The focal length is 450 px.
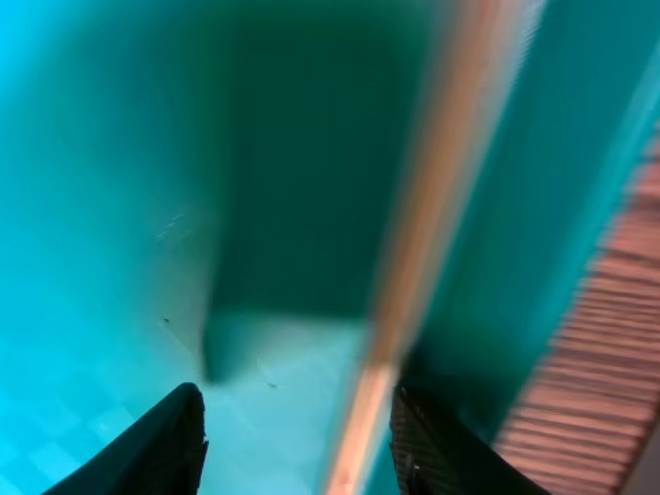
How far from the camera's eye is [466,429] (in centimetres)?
7.3

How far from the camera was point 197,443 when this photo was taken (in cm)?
9.1

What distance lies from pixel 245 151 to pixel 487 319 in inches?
2.21

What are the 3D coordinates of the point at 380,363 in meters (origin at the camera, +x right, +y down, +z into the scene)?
(0.010, 0.025, 0.096)

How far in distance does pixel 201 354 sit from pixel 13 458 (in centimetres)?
7.0

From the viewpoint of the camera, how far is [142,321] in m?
0.097

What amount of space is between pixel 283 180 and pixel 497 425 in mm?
75

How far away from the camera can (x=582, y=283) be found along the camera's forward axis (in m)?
0.092

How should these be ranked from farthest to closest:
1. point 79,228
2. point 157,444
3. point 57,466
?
point 57,466, point 79,228, point 157,444

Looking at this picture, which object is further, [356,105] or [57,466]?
[57,466]

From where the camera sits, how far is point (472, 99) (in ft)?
0.247

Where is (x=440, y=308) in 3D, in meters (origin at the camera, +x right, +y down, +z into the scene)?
(0.021, 0.012, 0.089)

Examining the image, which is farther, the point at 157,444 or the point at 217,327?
the point at 217,327

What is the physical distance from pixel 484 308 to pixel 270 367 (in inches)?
1.85

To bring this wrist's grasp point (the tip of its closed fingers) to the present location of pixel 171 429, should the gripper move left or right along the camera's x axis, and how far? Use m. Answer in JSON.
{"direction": "left", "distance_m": 0.019}

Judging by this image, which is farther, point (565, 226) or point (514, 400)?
point (514, 400)

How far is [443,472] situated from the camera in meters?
0.067

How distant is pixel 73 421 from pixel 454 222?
0.345 ft

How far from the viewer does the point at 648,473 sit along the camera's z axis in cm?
10.5

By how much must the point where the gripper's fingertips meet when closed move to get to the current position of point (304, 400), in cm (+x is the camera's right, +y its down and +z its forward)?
(0.1, 0.1, 0.8)

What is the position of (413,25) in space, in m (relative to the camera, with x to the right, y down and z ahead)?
(0.013, -0.035, 0.072)

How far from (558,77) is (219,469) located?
115 millimetres

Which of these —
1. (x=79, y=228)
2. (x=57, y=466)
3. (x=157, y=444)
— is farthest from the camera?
(x=57, y=466)

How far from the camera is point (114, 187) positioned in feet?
0.279

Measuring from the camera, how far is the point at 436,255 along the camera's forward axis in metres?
0.085

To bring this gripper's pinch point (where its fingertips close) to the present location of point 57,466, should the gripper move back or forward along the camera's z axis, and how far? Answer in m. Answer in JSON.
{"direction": "forward", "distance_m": 0.022}

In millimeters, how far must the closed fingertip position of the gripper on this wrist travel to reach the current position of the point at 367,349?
20
